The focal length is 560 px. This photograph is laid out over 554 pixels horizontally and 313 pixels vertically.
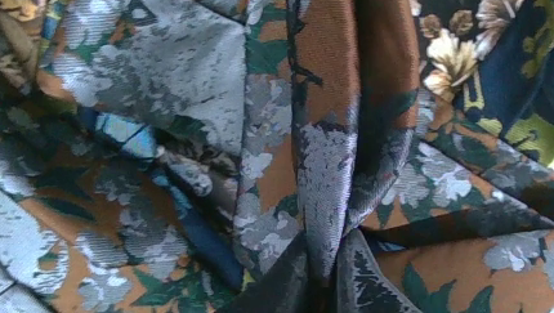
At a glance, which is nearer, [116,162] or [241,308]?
[241,308]

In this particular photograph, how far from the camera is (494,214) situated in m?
0.166

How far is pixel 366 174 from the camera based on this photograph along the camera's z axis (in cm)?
12.8

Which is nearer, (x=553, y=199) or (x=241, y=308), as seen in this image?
(x=241, y=308)

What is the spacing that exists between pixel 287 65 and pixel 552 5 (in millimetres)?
74

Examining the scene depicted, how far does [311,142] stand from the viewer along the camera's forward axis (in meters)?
0.128

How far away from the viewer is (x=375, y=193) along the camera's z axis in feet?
0.412

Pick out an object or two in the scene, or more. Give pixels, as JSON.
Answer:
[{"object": "orange-brown tie", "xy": [309, 92]}, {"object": "dark tie", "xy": [452, 14]}]

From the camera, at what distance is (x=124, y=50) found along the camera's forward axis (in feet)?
0.439

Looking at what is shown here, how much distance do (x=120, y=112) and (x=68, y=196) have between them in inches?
1.05

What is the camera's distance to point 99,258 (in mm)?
151

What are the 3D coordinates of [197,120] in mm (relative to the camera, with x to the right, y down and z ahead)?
(-20, -10, 153)

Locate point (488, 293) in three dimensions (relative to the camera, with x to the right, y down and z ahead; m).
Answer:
(0.060, 0.039, 0.150)

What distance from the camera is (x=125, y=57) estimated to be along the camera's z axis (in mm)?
135

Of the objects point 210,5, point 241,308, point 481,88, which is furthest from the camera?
point 481,88

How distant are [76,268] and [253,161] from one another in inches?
2.08

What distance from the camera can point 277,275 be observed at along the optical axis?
0.112m

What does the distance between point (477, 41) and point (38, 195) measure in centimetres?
13.0
